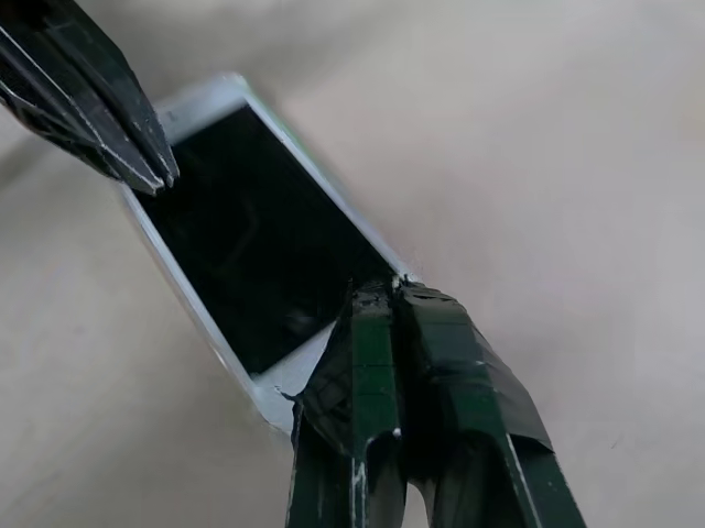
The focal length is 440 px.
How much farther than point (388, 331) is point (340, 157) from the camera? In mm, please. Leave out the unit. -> 85
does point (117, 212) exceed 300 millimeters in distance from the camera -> no
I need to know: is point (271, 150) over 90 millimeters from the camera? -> yes
